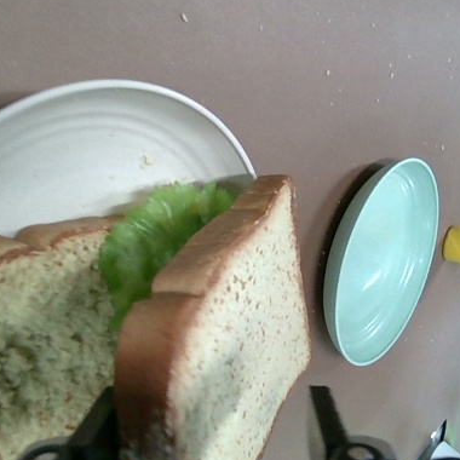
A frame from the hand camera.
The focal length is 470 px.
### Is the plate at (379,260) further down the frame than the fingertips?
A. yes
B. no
B

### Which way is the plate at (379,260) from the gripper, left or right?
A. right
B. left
A

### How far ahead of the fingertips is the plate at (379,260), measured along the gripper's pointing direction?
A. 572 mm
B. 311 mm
B

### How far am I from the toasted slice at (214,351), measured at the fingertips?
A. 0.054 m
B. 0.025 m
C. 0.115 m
B

